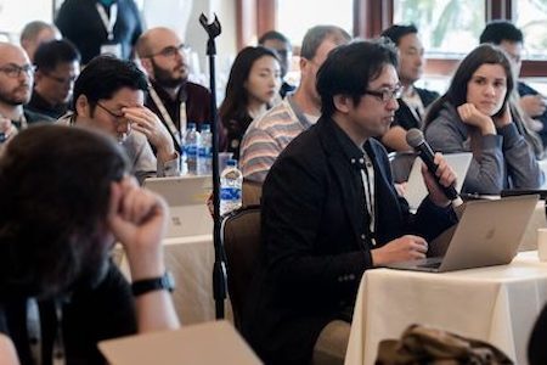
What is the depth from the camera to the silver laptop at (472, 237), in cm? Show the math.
Opposite edges: (387, 267), (537, 196)
Actual span across the view: about 41.7 cm
Apparent span = sqrt((537 - 387)^2 + (267 - 196)^2) = 166 px
Focal length: about 1810 px
Distance = focal length * actual span / apparent span = 1810 * 41.7 / 166 = 454.7 cm
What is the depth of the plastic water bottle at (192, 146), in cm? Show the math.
Opposite edges: (192, 123), (192, 174)
Actual span across the view: about 21.2 cm
Apparent span = 174 - 123 = 51 px
Distance = focal length * actual span / apparent span = 1810 * 21.2 / 51 = 752.4 cm
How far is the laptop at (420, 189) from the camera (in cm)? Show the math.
Opposite edges: (400, 189), (471, 159)
Actual span across the view: about 27.0 cm
Apparent span = sqrt((471 - 400)^2 + (189 - 159)^2) = 77 px
Distance = focal length * actual span / apparent span = 1810 * 27.0 / 77 = 634.7 cm
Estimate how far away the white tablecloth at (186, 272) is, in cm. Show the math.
Opposite edges: (115, 254), (213, 254)
Actual span across the view: about 30.8 cm
Apparent span = 213 - 115 = 98 px
Distance = focal length * actual span / apparent span = 1810 * 30.8 / 98 = 568.9 cm
